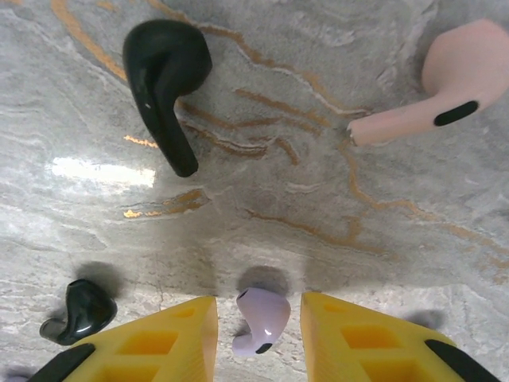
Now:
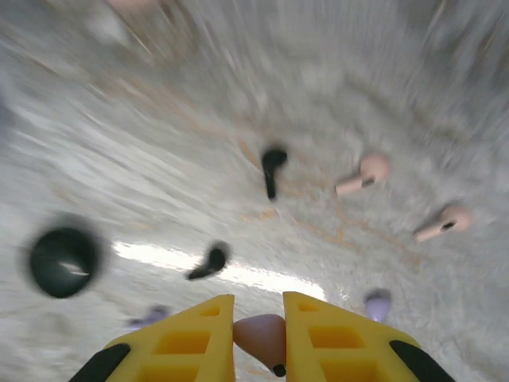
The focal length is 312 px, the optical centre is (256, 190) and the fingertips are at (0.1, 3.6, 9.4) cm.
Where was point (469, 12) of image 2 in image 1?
out of view
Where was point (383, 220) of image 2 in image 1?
[454, 195]
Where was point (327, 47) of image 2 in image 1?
out of view
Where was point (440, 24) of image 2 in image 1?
out of view
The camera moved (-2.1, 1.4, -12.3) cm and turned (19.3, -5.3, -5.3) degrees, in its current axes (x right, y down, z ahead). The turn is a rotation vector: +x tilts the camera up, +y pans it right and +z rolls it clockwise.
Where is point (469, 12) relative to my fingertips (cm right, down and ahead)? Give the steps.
Match in image 1: out of view, so can't triangulate
Estimated depth ≈ 16.9 cm
Right of the camera ≈ 11.7 cm
Down from the camera ≈ -9.8 cm
From the fingertips = (right, down, depth) - fingertips = (11.7, -9.8, 16.9) - (0.1, 3.6, 9.4) = (11.6, -13.4, 7.5) cm
Would closing now pinch that exact spot? no
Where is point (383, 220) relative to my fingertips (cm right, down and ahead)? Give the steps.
Match in image 1: (454, 195)
Lens distortion: small
Without the rotation = (454, 195) rotated by (-19.3, 5.3, 5.3) degrees = (509, 333)
Disparity in x = 509 - 383 = 126 px
Pixels from centre = 509 - 256 = 253 px
Depth = (focal length × move right - pixels from centre × move ahead) / disparity = (312 × (-2.1) - 253 × (-12.3)) / 126 = (-655.2 - (-3111.9)) / 126 = 2456.7 / 126 = 19.5 cm
Right of the camera = (x - centre x) × depth / focal length = (383 - 256) × 19.5 / 312 = 7.9 cm
Down from the camera = (y - centre y) × depth / focal length = (220 - 190) × 19.5 / 312 = 1.9 cm
From the fingertips = (right, down, depth) - fingertips = (7.9, 1.9, 19.5) - (0.1, 3.6, 9.4) = (7.8, -1.7, 10.1) cm
Would closing now pinch that exact spot? no
